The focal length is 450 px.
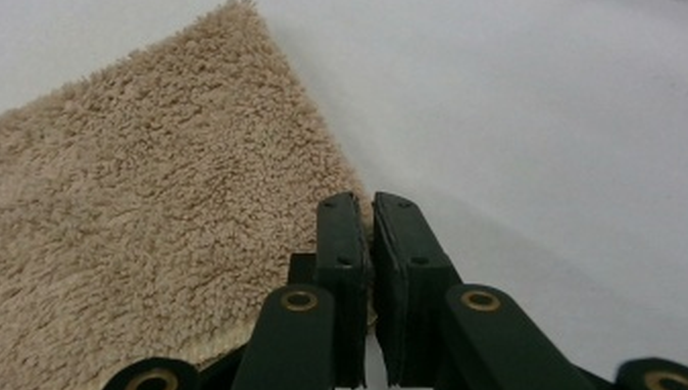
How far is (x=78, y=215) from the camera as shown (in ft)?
0.406

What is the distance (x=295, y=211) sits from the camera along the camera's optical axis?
0.358 ft

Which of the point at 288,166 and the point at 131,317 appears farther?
the point at 288,166

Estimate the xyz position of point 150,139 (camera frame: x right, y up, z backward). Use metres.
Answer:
(-0.060, 0.017, -0.135)

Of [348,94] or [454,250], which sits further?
[348,94]

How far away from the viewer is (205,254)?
106 millimetres

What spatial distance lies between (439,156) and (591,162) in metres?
0.042

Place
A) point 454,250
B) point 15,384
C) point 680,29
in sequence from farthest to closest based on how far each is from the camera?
point 680,29 > point 454,250 > point 15,384

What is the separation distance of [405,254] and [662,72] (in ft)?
0.389

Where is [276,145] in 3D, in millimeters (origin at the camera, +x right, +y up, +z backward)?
(-19, 14, -123)

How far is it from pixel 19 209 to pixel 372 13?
0.140 m

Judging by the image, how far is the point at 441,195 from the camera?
0.430ft

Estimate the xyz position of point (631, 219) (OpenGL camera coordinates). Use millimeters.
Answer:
(76, -7, -119)

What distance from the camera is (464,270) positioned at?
119 millimetres

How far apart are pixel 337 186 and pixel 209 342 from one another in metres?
0.047

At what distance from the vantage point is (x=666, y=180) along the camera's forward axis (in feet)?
0.404

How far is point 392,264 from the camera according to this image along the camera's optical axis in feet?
0.252

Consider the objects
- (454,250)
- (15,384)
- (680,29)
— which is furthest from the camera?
(680,29)

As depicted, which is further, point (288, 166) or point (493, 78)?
point (493, 78)

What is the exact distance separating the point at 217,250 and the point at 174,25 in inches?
5.06

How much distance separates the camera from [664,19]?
5.92 inches

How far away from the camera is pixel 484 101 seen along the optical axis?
0.477ft

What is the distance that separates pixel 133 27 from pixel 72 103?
0.061 m
